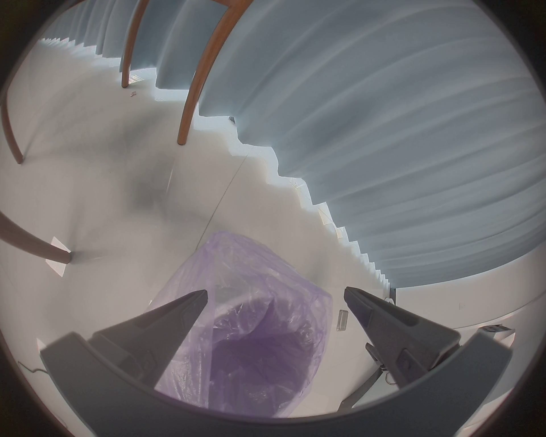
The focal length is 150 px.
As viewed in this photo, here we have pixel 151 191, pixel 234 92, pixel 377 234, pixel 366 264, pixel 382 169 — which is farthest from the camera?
pixel 366 264

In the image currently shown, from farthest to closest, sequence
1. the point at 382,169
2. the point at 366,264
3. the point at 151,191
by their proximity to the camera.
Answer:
the point at 366,264 > the point at 382,169 > the point at 151,191

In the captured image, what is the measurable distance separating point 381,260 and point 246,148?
1194mm

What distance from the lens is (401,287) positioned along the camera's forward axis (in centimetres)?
131.6

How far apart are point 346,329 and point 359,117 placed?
987 millimetres

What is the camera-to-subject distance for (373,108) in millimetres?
274

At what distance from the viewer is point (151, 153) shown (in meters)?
0.308

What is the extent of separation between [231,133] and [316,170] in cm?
37.6

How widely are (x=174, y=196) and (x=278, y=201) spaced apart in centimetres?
37.5

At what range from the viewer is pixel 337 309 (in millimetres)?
660

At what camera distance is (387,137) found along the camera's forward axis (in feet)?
1.222

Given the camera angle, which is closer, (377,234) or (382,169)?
(382,169)

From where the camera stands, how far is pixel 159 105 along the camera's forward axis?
0.331 meters

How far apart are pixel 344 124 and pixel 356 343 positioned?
1.197 m

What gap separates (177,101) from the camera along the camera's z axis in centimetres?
37.4

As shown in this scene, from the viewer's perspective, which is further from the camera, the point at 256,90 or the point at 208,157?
the point at 208,157

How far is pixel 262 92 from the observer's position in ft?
1.057

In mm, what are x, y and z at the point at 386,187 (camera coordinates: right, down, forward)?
(479, -135, 522)

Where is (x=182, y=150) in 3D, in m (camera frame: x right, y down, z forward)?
(-0.271, -0.206, 0.371)

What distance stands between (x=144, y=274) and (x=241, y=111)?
52.1 cm

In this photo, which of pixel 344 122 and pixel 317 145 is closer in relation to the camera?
pixel 344 122

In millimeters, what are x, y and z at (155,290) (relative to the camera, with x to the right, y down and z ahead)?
(-265, 160, 254)

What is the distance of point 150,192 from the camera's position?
294 mm
